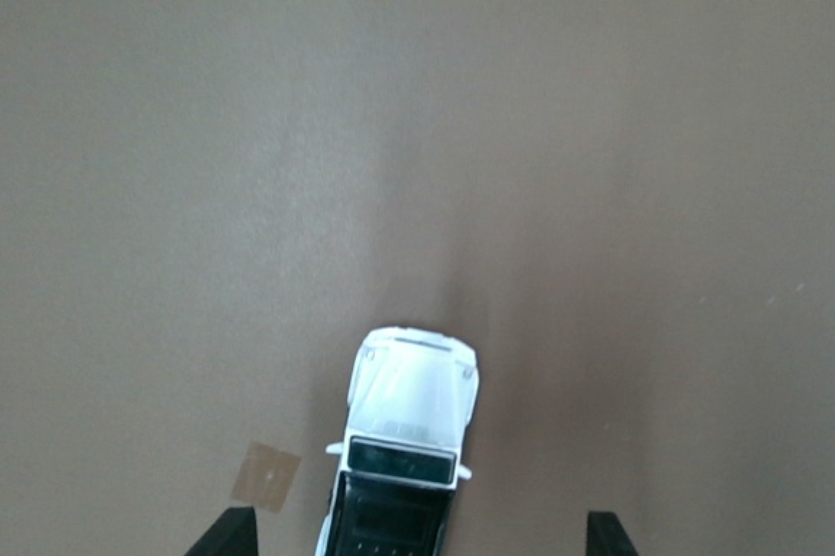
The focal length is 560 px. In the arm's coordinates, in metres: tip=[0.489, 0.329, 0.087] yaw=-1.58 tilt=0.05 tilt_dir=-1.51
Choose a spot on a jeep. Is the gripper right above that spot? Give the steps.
Jeep: at (398, 482)
Where the gripper would land: (428, 455)
Offset right in the picture ≈ -0.012 m
Offset up in the picture ≈ -0.009 m
Picture right, in the arm's axes = (cos(yaw), sin(yaw)) = (cos(-1.58), sin(-1.58)) = (-0.009, -1.000)
Picture up, in the arm's axes = (-sin(yaw), cos(yaw)) = (1.000, -0.009)
Move = offset right * picture right + offset up * picture up = -0.012 * (-0.009, -1.000) + (-0.009) * (1.000, -0.009) = (-0.009, 0.012) m
Goal = tip + move = (0.489, 0.329) + (-0.009, 0.012) = (0.480, 0.341) m
Length of the move = sqrt((-0.009)^2 + 0.012^2) = 0.015 m
Lined up (within 0.02 m)? 0.015 < 0.02, so yes
